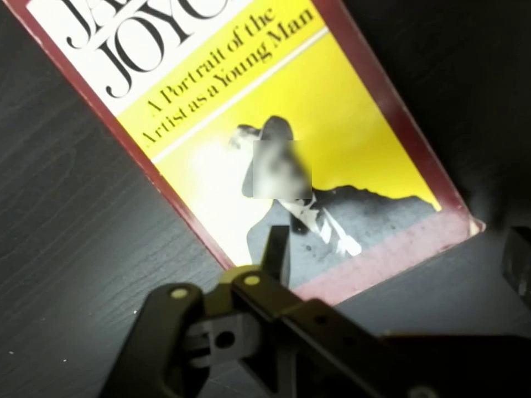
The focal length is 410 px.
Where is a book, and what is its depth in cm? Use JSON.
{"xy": [239, 92], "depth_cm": 16.5}
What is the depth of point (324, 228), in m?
0.183
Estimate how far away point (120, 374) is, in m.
0.081
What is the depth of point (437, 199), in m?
0.171
